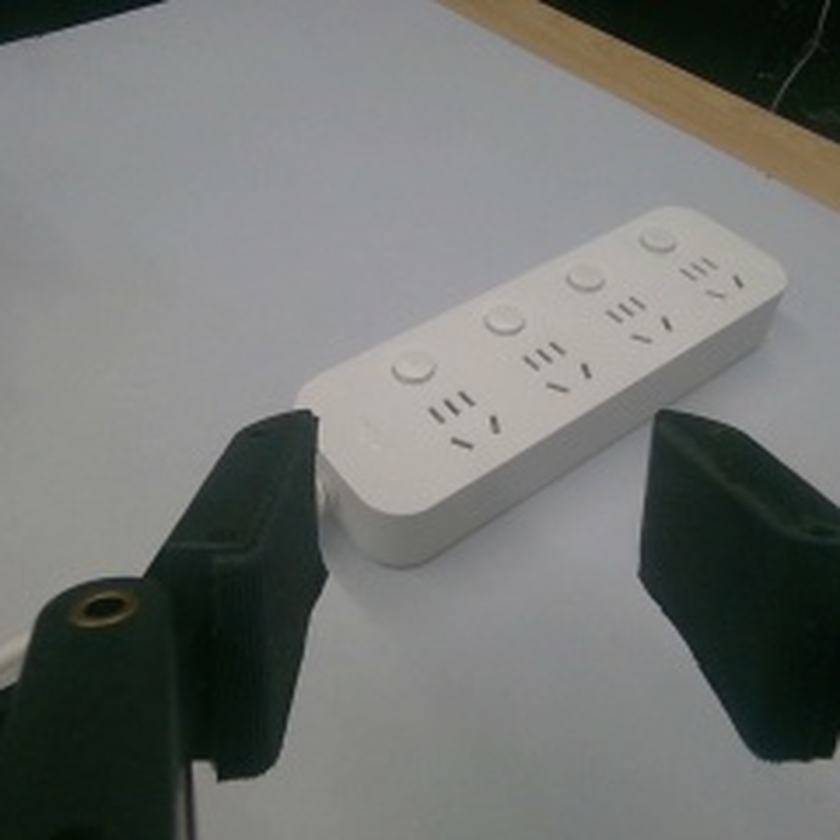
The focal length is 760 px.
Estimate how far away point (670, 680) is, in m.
0.23
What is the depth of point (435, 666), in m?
0.23
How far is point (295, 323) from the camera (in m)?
0.33
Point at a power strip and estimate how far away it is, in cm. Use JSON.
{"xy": [484, 400], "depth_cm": 25.9}
